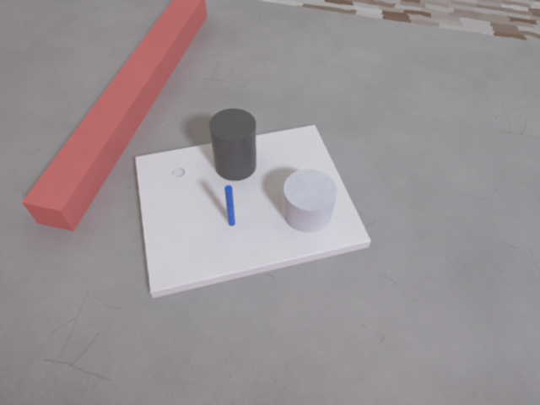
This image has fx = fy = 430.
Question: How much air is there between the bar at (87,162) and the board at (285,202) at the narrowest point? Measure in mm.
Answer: Around 16 millimeters

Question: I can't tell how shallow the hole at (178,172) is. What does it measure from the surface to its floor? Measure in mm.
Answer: Around 3 millimeters

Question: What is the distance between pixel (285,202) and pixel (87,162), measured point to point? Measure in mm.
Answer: Around 141 millimeters

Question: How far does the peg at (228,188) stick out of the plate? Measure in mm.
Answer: Around 37 millimeters

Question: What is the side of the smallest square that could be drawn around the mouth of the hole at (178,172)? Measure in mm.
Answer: Around 9 millimeters

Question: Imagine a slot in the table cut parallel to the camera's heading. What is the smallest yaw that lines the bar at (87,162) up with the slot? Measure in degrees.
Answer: Around 12°

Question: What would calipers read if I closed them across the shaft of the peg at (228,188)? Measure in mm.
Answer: Around 5 millimeters

